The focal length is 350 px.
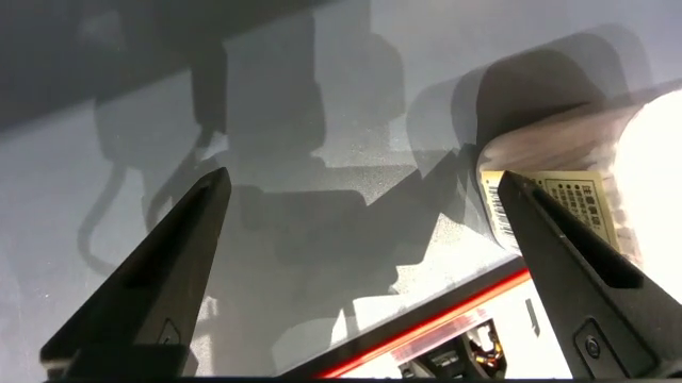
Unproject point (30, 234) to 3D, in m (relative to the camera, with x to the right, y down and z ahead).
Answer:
(-0.115, 0.016, 0.131)

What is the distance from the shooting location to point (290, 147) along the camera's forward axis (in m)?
0.14

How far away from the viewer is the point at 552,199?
0.339 ft

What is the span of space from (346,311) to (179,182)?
8.8 cm

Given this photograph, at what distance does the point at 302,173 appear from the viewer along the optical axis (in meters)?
0.14

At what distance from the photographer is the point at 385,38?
14.9cm

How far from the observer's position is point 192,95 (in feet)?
0.45

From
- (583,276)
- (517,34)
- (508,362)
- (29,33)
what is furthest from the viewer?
(508,362)

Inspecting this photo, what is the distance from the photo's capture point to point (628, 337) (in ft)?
0.22

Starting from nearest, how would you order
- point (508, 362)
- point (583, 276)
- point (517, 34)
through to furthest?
point (583, 276), point (517, 34), point (508, 362)

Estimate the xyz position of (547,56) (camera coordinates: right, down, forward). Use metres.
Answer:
(0.099, -0.063, 0.161)

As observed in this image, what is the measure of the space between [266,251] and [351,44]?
9.3 centimetres

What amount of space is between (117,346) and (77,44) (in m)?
0.12

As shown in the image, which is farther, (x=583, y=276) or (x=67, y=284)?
(x=67, y=284)

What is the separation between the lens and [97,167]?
0.13 metres

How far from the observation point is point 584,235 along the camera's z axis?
0.09 m

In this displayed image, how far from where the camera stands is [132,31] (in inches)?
5.29

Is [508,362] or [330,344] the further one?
[508,362]

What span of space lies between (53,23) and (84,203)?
68 mm

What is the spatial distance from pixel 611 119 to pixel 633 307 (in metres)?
0.05

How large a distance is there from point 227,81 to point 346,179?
0.06 metres

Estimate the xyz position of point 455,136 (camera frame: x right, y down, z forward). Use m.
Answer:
(0.053, -0.025, 0.155)
